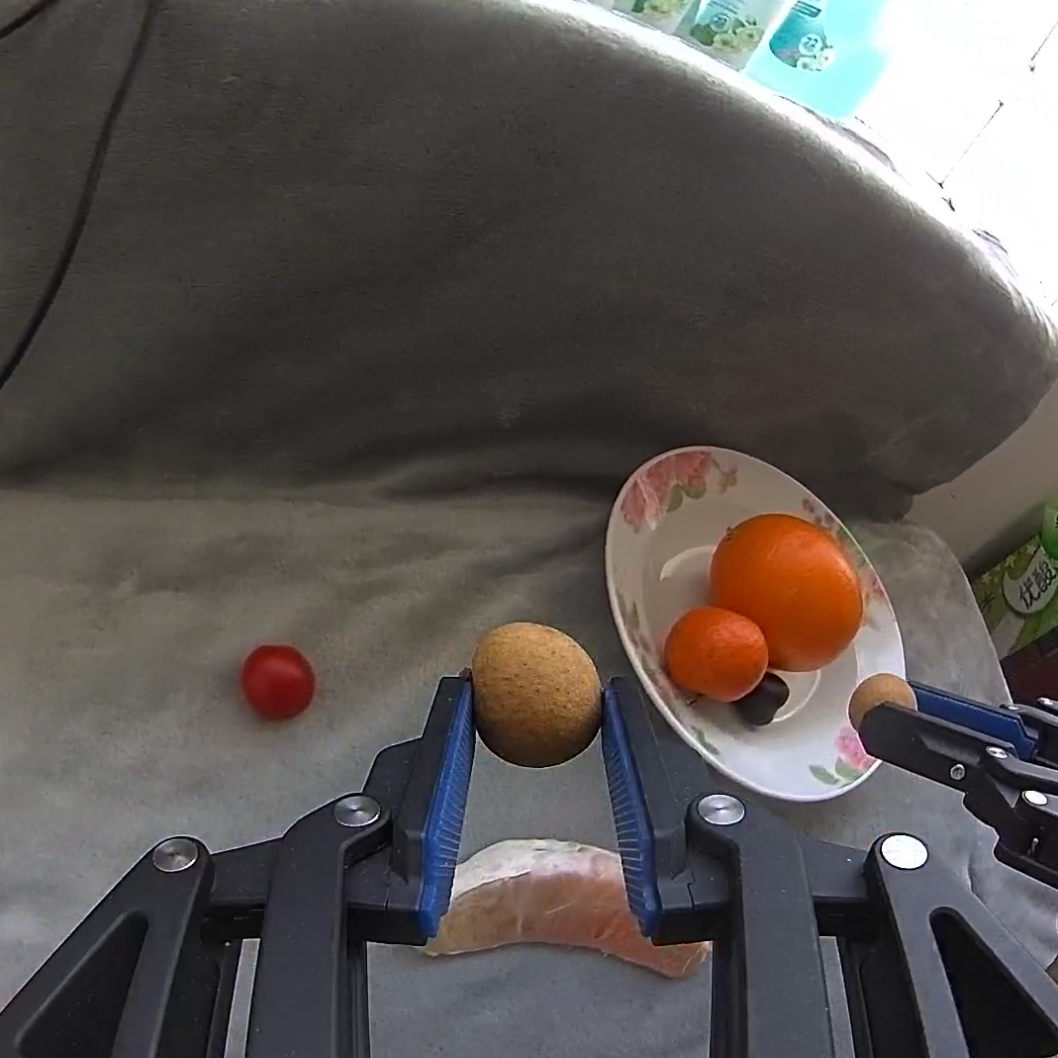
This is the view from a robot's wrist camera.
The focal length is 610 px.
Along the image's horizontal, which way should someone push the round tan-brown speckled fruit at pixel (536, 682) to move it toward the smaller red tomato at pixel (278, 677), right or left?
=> Left.
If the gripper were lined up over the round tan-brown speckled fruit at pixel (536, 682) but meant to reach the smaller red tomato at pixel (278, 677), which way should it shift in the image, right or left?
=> Left.
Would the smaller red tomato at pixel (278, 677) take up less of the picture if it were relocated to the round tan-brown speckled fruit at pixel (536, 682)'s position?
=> No.
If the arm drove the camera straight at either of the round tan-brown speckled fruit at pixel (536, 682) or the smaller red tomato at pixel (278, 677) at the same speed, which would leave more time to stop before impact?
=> The smaller red tomato.
